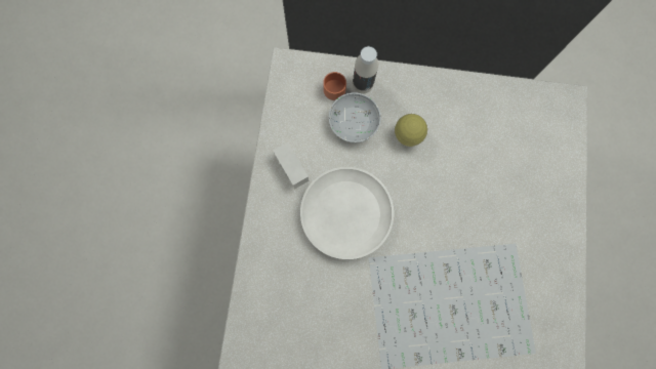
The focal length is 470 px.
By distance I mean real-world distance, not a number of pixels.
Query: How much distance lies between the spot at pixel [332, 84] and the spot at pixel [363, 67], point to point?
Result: 11.5 centimetres
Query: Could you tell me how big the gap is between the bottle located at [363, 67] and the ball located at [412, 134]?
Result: 9.3 centimetres
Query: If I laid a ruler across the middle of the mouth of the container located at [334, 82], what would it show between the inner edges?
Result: 4.4 centimetres
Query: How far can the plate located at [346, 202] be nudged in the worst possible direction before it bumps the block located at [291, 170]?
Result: 1.0 centimetres
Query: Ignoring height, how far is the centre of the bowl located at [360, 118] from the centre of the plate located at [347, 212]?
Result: 19.8 centimetres
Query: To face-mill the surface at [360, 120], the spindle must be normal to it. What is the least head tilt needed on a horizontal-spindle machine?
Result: 90 deg
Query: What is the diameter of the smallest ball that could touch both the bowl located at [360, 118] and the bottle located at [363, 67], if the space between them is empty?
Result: 1.3 centimetres
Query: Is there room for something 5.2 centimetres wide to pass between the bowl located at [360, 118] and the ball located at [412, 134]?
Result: No
